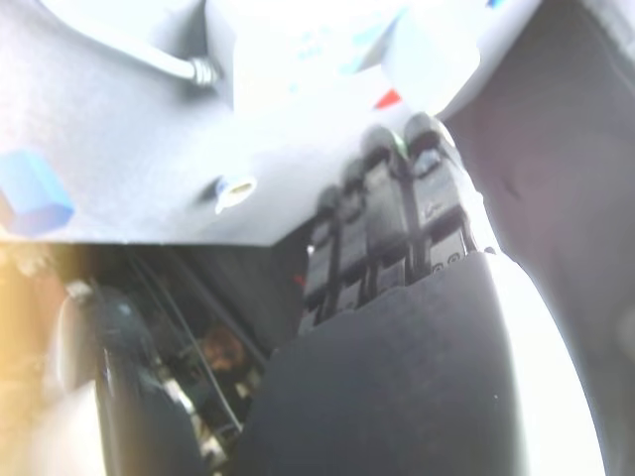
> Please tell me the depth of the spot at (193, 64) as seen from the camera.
190 millimetres.
